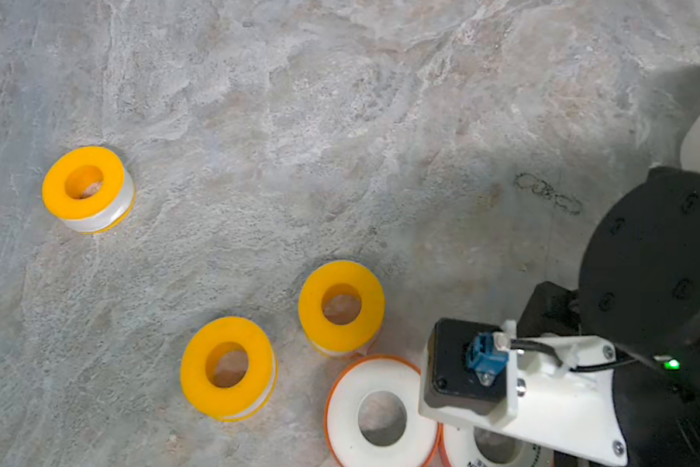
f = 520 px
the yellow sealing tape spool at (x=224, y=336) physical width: 6.4 centimeters
